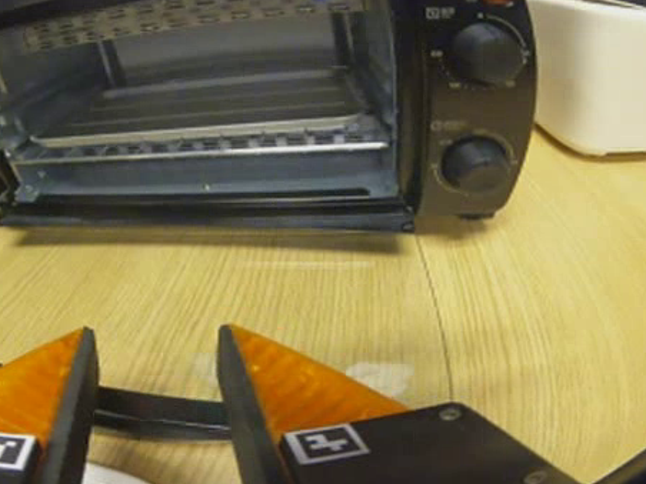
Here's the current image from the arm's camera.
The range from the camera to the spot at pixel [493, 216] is 315mm.
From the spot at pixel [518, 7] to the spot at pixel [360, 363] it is 207mm.
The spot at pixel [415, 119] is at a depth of 239mm.
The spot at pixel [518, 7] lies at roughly 189mm from the camera.
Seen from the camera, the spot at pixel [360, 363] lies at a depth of 220mm.
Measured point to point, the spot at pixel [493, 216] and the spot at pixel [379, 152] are 103mm apart.
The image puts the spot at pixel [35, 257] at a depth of 280mm.
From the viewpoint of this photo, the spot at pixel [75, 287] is 258mm away.
